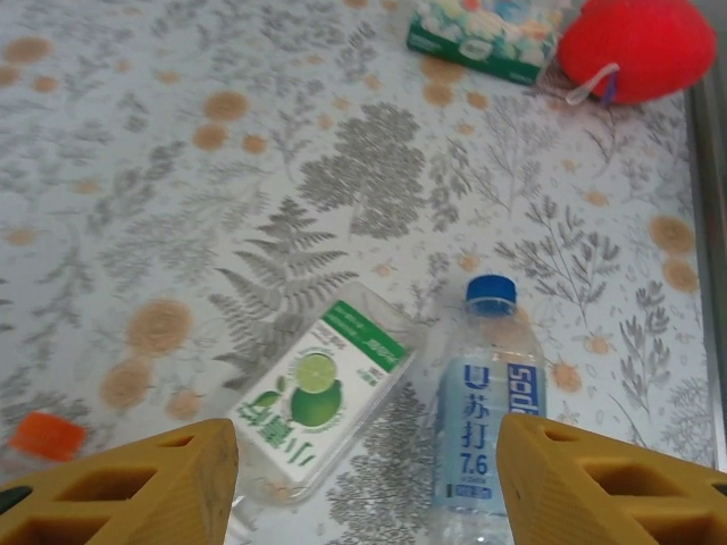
Camera-to-red ball located at 636,45 range? 0.376 meters.
checking depth order, the green packet located at 477,34 or the orange cap located at 46,435 nearer the camera? The orange cap.
I'd like to know the distance between the spot at 345,484 and the red ball located at 636,45. 0.416 meters.
What is the Euclidean distance between the green packet located at 477,34 and the orange cap located at 46,435? 0.457 meters.
the depth at the soda bottle located at 491,397? 0.234 meters.
Depth to the lime-label bottle located at 312,403, please. 0.240 meters.
In terms of depth, which comes first from the camera: the spot at 386,233 or the spot at 134,319? The spot at 134,319.
Not the pixel distance, the real one: how far is the lime-label bottle located at 312,403 from the soda bottle located at 491,397? 0.094 meters.
